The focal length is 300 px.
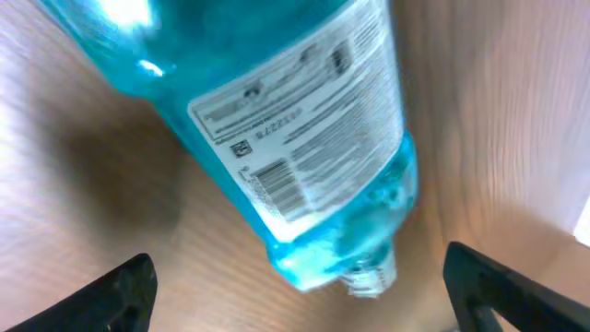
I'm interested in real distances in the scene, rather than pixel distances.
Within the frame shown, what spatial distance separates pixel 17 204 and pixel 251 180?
0.067m

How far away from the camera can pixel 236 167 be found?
7.3 cm

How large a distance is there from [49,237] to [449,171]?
0.690 ft

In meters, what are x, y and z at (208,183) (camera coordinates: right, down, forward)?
(-0.031, 0.007, 0.110)

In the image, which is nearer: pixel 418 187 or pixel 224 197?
pixel 224 197

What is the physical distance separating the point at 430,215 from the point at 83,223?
0.209 meters

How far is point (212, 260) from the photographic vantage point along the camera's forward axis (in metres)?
0.129

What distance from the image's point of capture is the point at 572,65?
0.718 ft

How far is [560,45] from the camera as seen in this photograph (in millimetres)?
196

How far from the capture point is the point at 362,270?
127mm

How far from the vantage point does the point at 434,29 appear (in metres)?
0.131

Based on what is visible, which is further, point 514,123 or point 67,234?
point 514,123

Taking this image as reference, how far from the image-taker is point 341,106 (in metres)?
0.077

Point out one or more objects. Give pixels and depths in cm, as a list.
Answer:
- blue bottle (276, 101): 6.6 cm
- barcode (276, 184): 8.0 cm
- cap (370, 276): 13.3 cm

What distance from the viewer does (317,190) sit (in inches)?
3.45

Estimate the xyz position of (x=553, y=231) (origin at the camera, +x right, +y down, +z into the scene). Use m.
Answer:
(0.414, 0.106, 0.469)

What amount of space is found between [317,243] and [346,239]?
0.012 meters

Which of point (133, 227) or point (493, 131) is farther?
point (493, 131)
